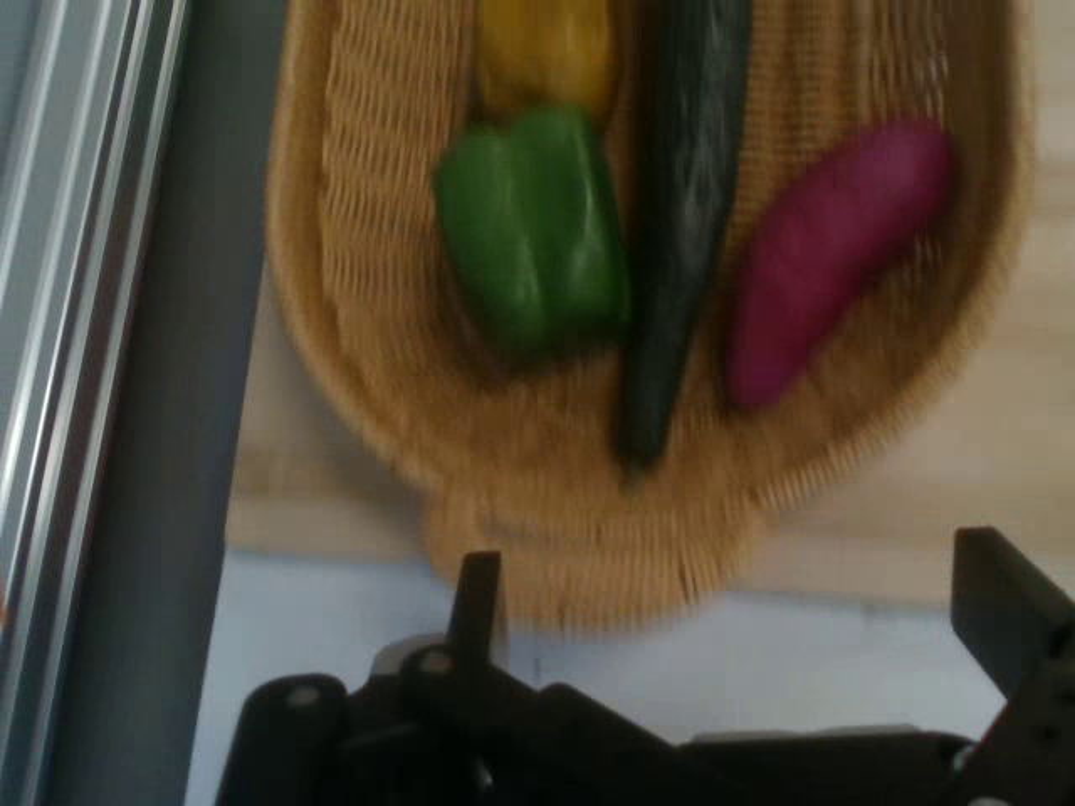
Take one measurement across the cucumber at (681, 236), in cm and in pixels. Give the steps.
True span ≈ 3.0 cm
Edges: (640, 231), (722, 241)
Span in pixels = √((722 − 640)² + (241 − 231)²) = 83 px
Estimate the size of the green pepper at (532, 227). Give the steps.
True span ≈ 8.2 cm
Edges: (507, 132), (566, 351)
Span in pixels = √((566 − 507)² + (351 − 132)²) = 227 px
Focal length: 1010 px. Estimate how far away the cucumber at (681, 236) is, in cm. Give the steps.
Distance from the camera = focal length × true span ÷ span in pixels = 1010 × 3.0 ÷ 83 = 36.5 cm
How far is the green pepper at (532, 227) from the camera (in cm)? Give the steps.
Distance from the camera = focal length × true span ÷ span in pixels = 1010 × 8.2 ÷ 227 = 36.5 cm
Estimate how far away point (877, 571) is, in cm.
38.4
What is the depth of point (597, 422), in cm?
38.7
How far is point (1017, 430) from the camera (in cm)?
38.3
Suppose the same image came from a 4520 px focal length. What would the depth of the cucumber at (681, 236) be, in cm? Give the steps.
Distance from the camera = focal length × true span ÷ span in pixels = 4520 × 3.0 ÷ 83 = 163.4 cm
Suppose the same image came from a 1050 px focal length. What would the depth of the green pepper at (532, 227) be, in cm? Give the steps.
Distance from the camera = focal length × true span ÷ span in pixels = 1050 × 8.2 ÷ 227 = 37.9 cm
